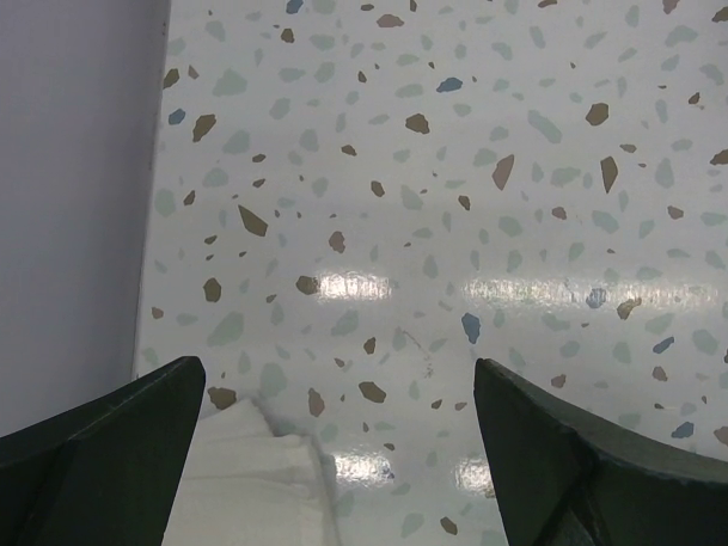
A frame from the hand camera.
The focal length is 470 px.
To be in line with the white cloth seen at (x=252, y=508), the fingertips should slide 2.6 inches to the left.
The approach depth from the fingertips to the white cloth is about 0.7 inches.
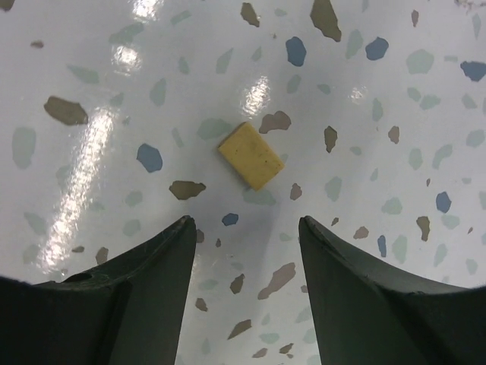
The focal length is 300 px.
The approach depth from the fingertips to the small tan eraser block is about 1.4 inches.
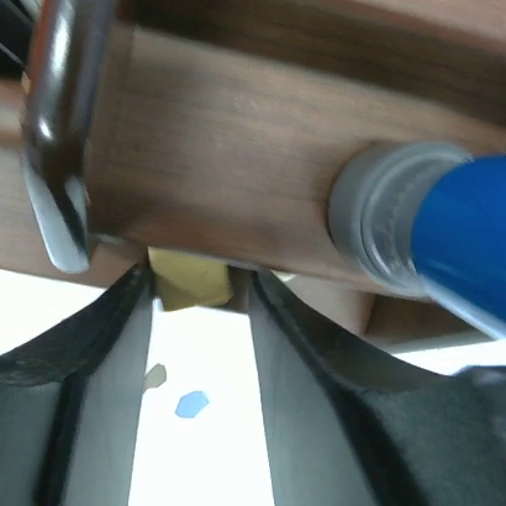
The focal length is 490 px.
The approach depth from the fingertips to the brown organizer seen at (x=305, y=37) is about 0.6 inches.
